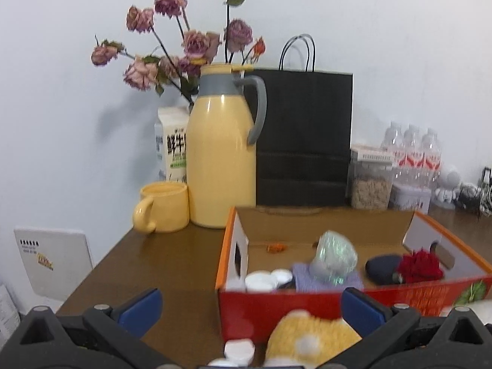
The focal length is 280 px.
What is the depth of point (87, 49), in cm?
63.6
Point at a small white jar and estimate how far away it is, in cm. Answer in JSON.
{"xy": [239, 351], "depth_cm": 24.1}
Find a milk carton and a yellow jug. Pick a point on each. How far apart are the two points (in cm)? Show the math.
Milk carton: at (173, 145), depth ≈ 56.6 cm
Yellow jug: at (222, 158), depth ≈ 49.6 cm
Offset across the image ≈ 12.3 cm
Depth offset = 56.6 − 49.6 = 7.0 cm
Straight-line distance = √(offset across the image² + depth offset²) = √(12.3² + 7.0²) = 14.2 cm
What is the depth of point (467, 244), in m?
0.469
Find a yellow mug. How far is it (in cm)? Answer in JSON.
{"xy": [162, 207], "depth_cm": 49.9}
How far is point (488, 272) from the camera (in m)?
0.247
